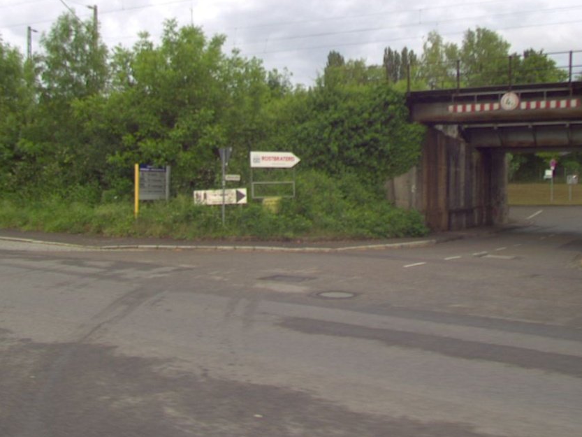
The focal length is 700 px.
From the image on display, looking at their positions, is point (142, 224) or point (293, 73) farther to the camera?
point (293, 73)

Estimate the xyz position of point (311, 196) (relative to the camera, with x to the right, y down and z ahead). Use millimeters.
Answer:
(652, -704, 22245)

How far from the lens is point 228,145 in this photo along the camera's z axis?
2368 centimetres

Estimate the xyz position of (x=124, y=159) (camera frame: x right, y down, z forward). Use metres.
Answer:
(-5.28, -1.83, 21.94)

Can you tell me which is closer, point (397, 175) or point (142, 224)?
point (142, 224)

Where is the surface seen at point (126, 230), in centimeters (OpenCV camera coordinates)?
(-485, 33, 2044)

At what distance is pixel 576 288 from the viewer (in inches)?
419

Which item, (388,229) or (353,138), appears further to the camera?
(353,138)

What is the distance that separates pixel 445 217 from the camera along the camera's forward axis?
30.5 metres

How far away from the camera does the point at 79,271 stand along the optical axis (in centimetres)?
1207

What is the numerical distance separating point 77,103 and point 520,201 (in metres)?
48.7

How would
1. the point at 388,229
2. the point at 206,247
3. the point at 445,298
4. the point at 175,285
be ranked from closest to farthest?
the point at 445,298
the point at 175,285
the point at 206,247
the point at 388,229

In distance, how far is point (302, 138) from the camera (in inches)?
1030

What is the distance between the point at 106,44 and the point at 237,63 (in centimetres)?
733

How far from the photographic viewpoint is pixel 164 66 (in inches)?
901

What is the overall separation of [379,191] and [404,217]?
1455mm

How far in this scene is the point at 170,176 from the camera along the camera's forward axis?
22141mm

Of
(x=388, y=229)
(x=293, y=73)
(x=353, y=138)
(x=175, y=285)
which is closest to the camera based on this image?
(x=175, y=285)

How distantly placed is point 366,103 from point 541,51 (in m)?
48.3

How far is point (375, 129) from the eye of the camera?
2686cm

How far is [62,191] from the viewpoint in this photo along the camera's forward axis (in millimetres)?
24057

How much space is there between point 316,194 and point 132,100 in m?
6.45

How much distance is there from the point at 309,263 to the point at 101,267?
4.10m
